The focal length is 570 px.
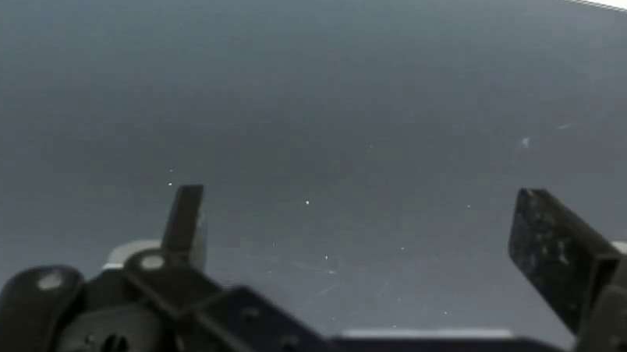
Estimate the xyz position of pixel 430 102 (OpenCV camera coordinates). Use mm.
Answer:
(95, -61, 479)

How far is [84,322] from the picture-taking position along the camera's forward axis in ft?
0.347

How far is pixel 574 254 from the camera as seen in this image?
137 mm

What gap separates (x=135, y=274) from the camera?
109mm

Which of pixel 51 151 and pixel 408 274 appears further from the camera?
pixel 408 274

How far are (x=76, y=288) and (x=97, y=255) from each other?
16.88 inches

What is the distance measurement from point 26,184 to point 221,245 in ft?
0.576

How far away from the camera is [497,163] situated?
0.511 m

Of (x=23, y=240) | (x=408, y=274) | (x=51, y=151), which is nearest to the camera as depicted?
(x=51, y=151)

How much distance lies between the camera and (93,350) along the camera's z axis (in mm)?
110

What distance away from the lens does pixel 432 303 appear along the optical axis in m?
0.569

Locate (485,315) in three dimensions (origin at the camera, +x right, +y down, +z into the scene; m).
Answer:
(0.165, 0.135, 0.583)

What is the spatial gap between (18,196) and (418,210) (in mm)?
347

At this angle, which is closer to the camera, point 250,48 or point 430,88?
point 250,48

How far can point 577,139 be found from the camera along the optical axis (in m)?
0.510

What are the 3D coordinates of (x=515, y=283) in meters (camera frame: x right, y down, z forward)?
(0.189, 0.101, 0.570)

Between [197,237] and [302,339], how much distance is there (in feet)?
0.164

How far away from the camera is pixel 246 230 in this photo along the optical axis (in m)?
0.512

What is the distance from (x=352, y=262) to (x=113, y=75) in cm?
27.0

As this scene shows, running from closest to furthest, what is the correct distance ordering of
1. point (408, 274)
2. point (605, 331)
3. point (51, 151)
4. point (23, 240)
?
1. point (605, 331)
2. point (51, 151)
3. point (23, 240)
4. point (408, 274)

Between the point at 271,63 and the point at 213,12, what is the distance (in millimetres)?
61

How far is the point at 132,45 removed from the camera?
16.78 inches

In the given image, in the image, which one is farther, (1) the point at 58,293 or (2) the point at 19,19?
(2) the point at 19,19
